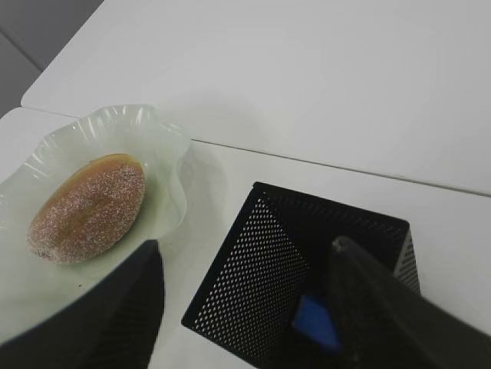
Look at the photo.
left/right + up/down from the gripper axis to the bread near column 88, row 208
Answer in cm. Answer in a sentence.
To line the gripper up with the bread near column 88, row 208 in its own frame, it should move 12.1 centimeters left and 8.0 centimeters down.

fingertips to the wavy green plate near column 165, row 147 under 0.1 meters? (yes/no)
No

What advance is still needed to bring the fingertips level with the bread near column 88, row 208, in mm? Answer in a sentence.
Measured along the approach axis, the fingertips are short of the bread near column 88, row 208 by 166 millimeters.

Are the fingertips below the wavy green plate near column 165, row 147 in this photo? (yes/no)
Yes.

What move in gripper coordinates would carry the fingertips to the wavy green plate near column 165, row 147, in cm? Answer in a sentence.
In the end effector's own frame, reaching the wavy green plate near column 165, row 147 takes a move of 6.7 centimeters left, 5.0 centimeters down and 22.4 centimeters forward.

